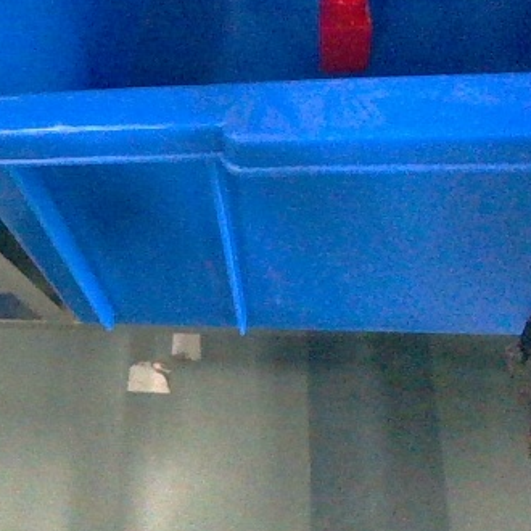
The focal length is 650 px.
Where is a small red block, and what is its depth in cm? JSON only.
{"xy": [345, 16], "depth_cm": 37.9}
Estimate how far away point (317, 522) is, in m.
0.861
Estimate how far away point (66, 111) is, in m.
0.196
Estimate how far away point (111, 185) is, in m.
0.224
